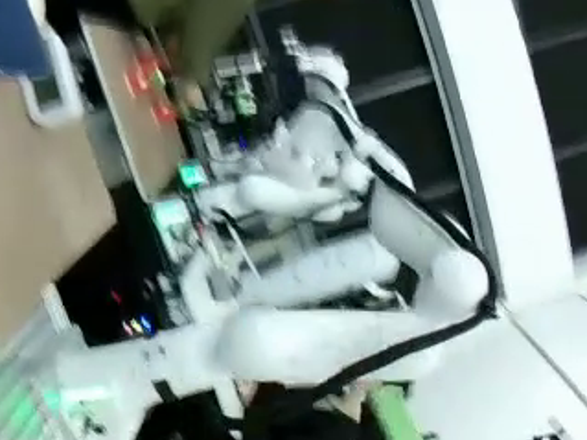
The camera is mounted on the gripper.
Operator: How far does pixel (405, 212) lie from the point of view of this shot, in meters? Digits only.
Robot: 1.113
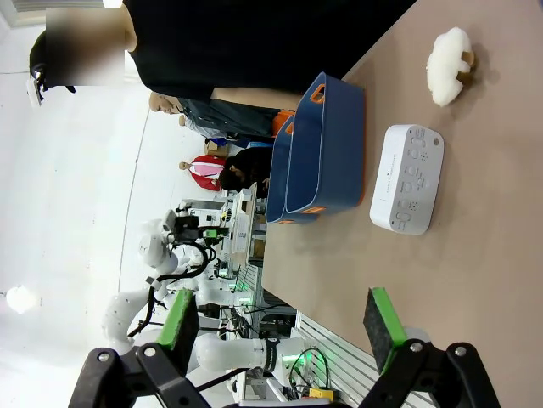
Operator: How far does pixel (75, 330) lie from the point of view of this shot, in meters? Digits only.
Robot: 3.785
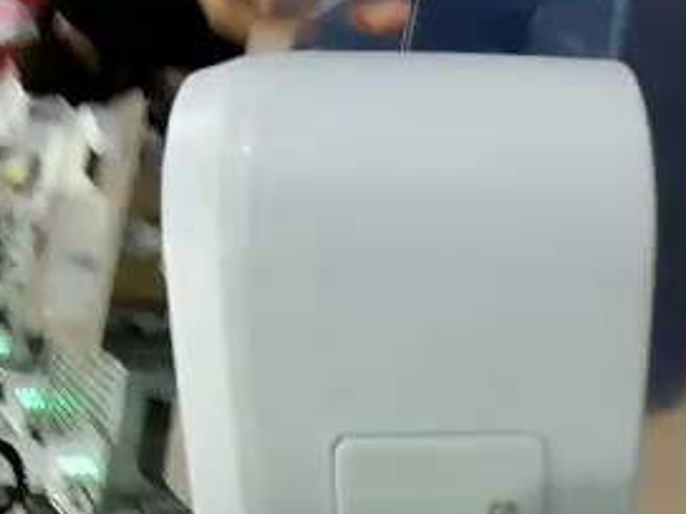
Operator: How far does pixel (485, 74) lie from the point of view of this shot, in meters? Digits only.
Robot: 0.086
